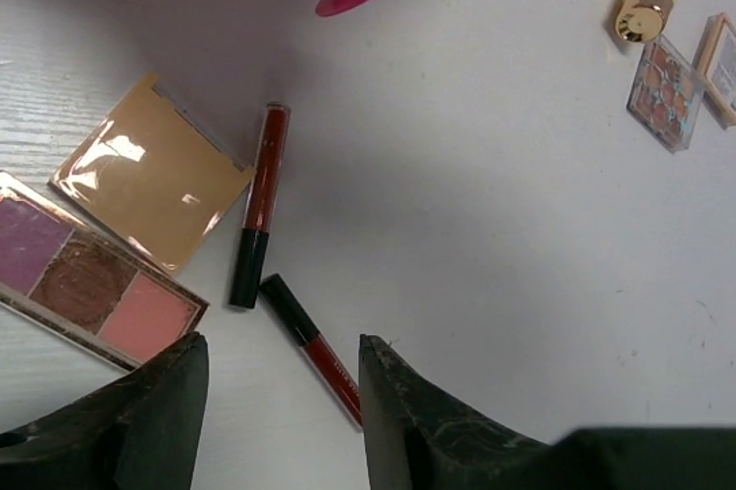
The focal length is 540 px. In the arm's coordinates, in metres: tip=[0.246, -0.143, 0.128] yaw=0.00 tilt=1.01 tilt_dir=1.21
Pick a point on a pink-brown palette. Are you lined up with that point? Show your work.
Pink-brown palette: at (16, 247)
Going straight down, the gripper lands at: (170, 328)
Offset right in the picture ≈ -0.066 m
Offset up in the picture ≈ 0.034 m
Picture right, in the arm's axes = (cos(yaw), sin(yaw)) = (cos(0.00), sin(0.00)) = (1.000, 0.000)
Picture up, in the arm's axes = (-sin(yaw), cos(yaw)) = (0.000, 1.000)
Move = offset right · picture right + offset up · picture up = -0.066 · (1.000, 0.000) + 0.034 · (0.000, 1.000) = (-0.066, 0.034) m
Target = tip + move = (0.246, -0.143) + (-0.066, 0.034) = (0.180, -0.109) m
Length of the move = √((-0.066)² + 0.034²) = 0.074 m
Lined up (within 0.02 m)? 0.074 ≥ 0.02, so no
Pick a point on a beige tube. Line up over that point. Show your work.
Beige tube: at (653, 10)
Going straight down, the gripper lands at: (170, 328)
Offset right in the picture ≈ 0.325 m
Offset up in the picture ≈ 0.218 m
Picture right, in the arm's axes = (cos(yaw), sin(yaw)) = (cos(0.00), sin(0.00)) = (1.000, 0.000)
Picture up, in the arm's axes = (-sin(yaw), cos(yaw)) = (0.000, 1.000)
Move = offset right · picture right + offset up · picture up = 0.325 · (1.000, 0.000) + 0.218 · (0.000, 1.000) = (0.325, 0.218) m
Target = tip + move = (0.246, -0.143) + (0.325, 0.218) = (0.571, 0.075) m
Length of the move = √(0.325² + 0.218²) = 0.391 m
Lined up before the move (within 0.02 m)? 0.391 ≥ 0.02, so no
